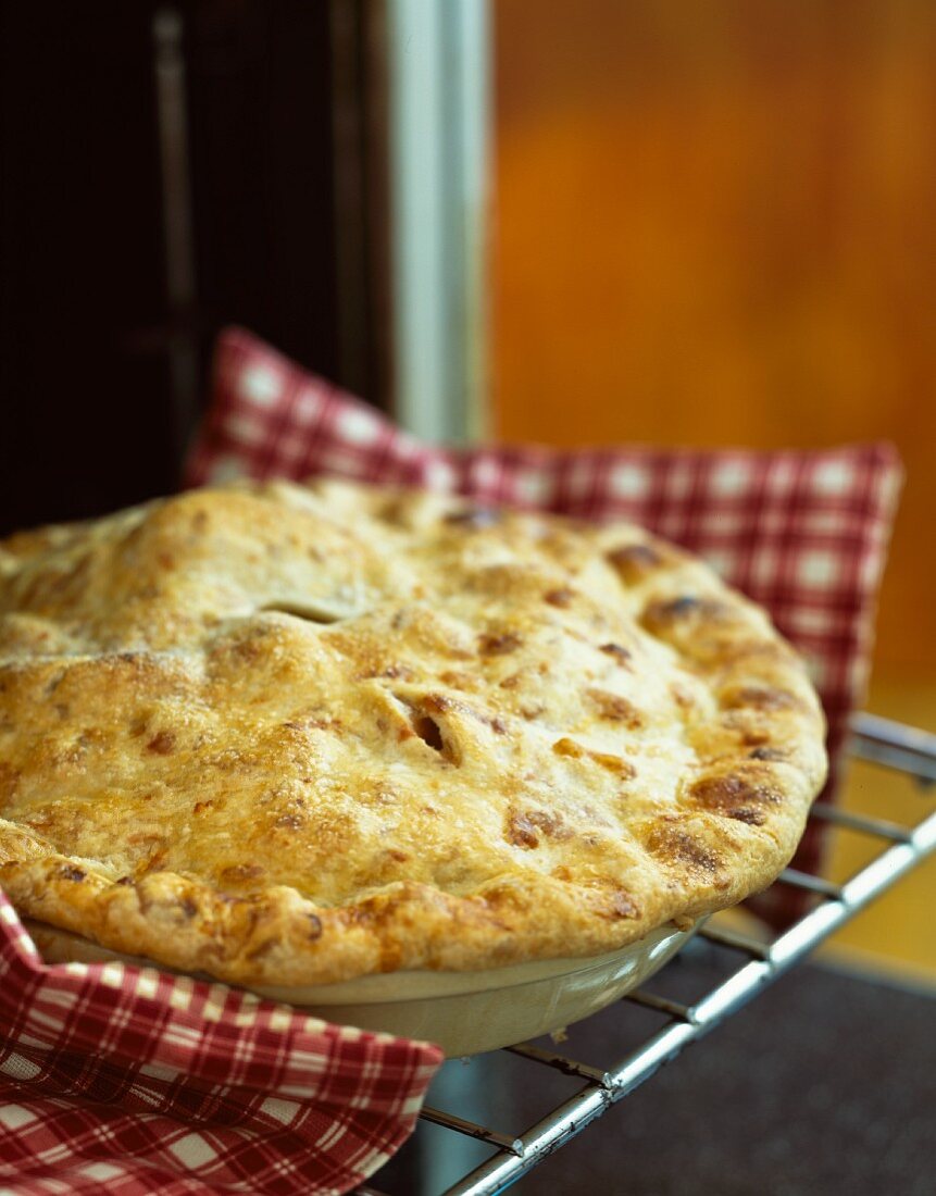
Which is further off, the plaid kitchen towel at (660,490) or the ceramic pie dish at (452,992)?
Seen from the camera, of the plaid kitchen towel at (660,490) and the ceramic pie dish at (452,992) the further one is the plaid kitchen towel.
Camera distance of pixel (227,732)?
Pixel (227,732) has a depth from the camera of 65.5 centimetres.
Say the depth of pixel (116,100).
Along the camera's viewing axis, pixel (116,100) is 118.8 centimetres out.
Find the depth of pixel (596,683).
The range from the camera to pixel (596,683) is 70.0 centimetres.
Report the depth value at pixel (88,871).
The camera is separated from pixel (88,871) by 61.2 centimetres.
